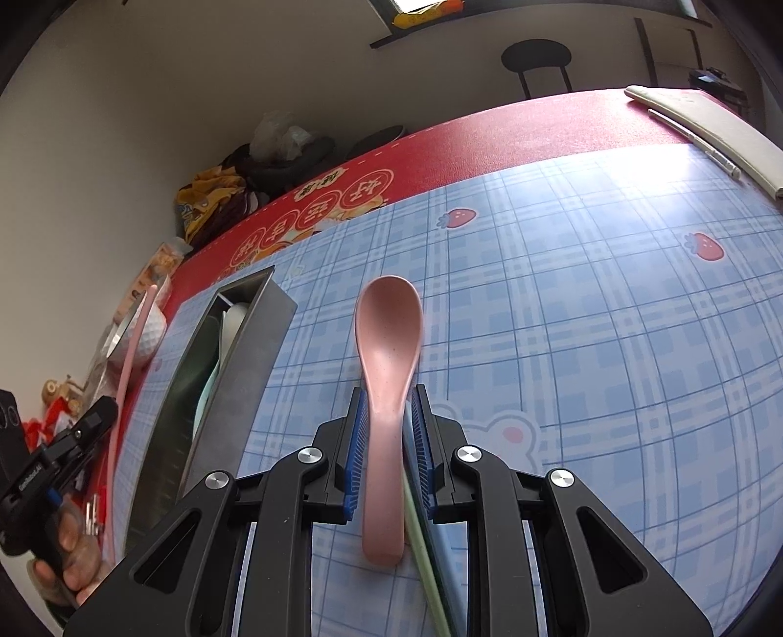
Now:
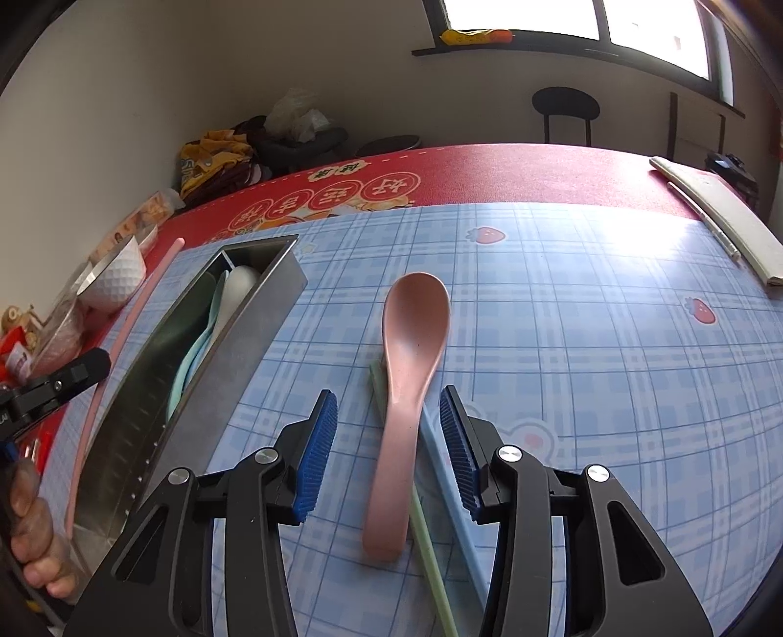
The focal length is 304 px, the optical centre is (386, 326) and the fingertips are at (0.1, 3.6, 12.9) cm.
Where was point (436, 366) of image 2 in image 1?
[413, 369]
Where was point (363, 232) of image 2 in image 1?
[343, 243]
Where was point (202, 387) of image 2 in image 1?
[211, 425]
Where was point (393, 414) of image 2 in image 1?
[375, 423]
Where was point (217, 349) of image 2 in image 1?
[218, 387]
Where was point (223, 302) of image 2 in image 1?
[223, 341]
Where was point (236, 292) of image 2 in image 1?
[231, 330]
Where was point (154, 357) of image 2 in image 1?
[179, 401]
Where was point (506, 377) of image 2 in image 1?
[482, 368]
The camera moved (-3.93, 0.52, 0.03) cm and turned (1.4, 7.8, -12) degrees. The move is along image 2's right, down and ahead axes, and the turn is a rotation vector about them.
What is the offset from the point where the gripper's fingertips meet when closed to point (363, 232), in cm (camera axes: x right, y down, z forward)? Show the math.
In image 1: (343, 243)
Lens distortion: small
Without the rotation = (343, 243) rotated by (-1.4, -7.8, 12) degrees = (318, 237)
Disparity in x = 318 - 363 = -45 px
Pixels from centre = 318 - 386 = -68 px
Depth = (focal length * move right - pixels from centre * move ahead) / disparity = (304 * (-3.93) - (-68) * 0.03) / (-45) = (-1194.72 - (-2.04)) / (-45) = -1192.68 / (-45) = 26.5 cm
Right of the camera ≈ -2.0 cm
Down from the camera ≈ -8.5 cm
Offset = (right, down, depth) - fingertips = (-2.0, -8.5, 26.5) - (0.1, 3.6, 12.9) = (-2.1, -12.1, 13.6) cm
Is that point where the fingertips would close? no
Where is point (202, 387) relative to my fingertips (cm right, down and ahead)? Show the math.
In image 1: (211, 425)
Lens distortion: too large to triangulate
Estimated depth ≈ 14.0 cm
Right of the camera ≈ -9.9 cm
Down from the camera ≈ 3.3 cm
Offset = (right, down, depth) - fingertips = (-9.9, 3.3, 14.0) - (0.1, 3.6, 12.9) = (-10.0, -0.3, 1.1) cm
Is that point where the fingertips would close? no
